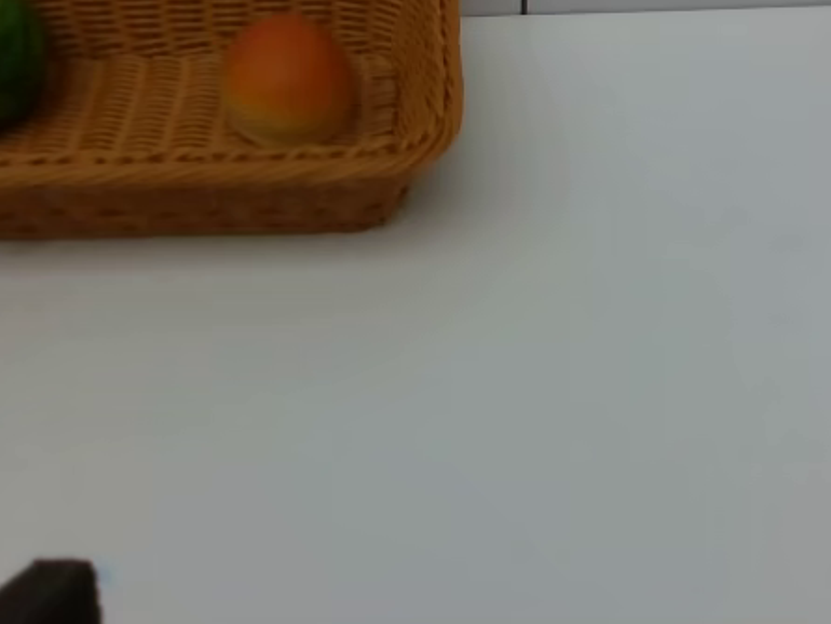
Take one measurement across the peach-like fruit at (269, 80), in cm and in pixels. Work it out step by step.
Actual size ≈ 6.5 cm
Edge pixels: (222, 80), (354, 80)
Size in pixels = 354 - 222 = 132 px
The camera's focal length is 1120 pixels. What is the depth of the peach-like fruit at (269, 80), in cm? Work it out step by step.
Distance = focal length × actual size / size in pixels = 1120 × 6.5 / 132 = 55.2 cm
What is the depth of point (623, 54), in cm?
64.2
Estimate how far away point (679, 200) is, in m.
0.553
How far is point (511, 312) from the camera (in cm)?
50.3
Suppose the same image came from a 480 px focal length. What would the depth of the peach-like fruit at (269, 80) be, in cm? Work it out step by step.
Distance = focal length × actual size / size in pixels = 480 × 6.5 / 132 = 23.6 cm
